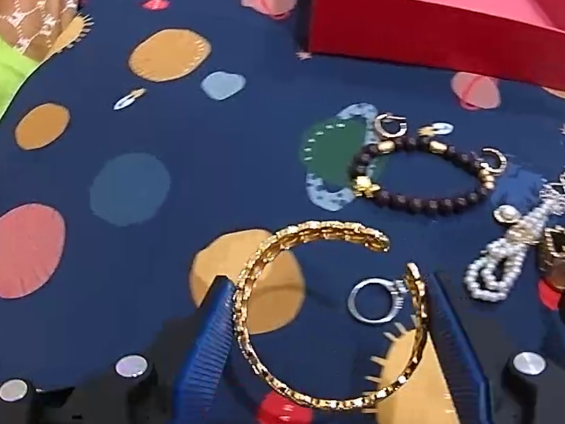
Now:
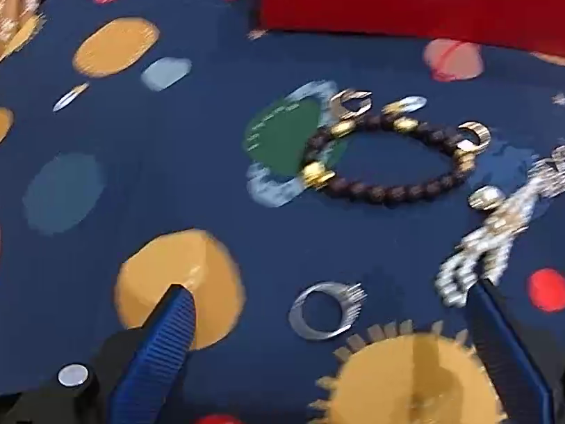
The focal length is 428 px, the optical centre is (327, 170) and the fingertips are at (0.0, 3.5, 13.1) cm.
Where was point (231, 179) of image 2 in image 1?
[290, 186]
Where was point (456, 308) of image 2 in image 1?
[480, 301]
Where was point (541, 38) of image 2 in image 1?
[551, 75]
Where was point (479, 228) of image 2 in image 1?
[500, 238]
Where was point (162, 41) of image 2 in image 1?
[214, 54]
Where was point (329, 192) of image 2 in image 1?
[376, 201]
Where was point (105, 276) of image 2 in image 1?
[178, 267]
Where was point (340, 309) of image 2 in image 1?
[391, 299]
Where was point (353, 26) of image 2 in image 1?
[389, 55]
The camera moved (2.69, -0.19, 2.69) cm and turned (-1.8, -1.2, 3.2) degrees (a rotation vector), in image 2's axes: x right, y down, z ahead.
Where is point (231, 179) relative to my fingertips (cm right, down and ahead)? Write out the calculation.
Match in image 1: (290, 186)
Lens distortion: small
Corrected for the turn = (290, 186) rotated by (1.8, 1.2, -3.2) degrees = (300, 174)
Parallax in x = 300 - 231 = 69 px
Pixels from centre = 300 - 327 = -27 px
Depth = (focal length * move right - pixels from centre * move ahead) / parallax = (428 * 2.69 - (-27) * 2.69) / 69 = (1151.32 - (-72.63)) / 69 = 1223.95 / 69 = 17.7 cm
Right of the camera = (x - centre x) * depth / focal length = (231 - 327) * 17.7 / 428 = -4.0 cm
Down from the camera = (y - centre y) * depth / focal length = (179 - 170) * 17.7 / 428 = 0.4 cm
From the fingertips = (right, down, depth) - fingertips = (-4.0, 0.4, 17.7) - (0.0, 3.5, 13.1) = (-4.0, -3.1, 4.6) cm
If I closed now, would that point be between the fingertips? no
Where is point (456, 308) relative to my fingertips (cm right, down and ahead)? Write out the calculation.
Match in image 1: (480, 301)
Lens distortion: too large to triangulate
Depth ≈ 14.9 cm
Right of the camera ≈ 4.8 cm
Down from the camera ≈ 5.1 cm
From the fingertips = (right, down, depth) - fingertips = (4.8, 5.1, 14.9) - (0.0, 3.5, 13.1) = (4.8, 1.6, 1.8) cm
If I closed now, would that point be between the fingertips? no
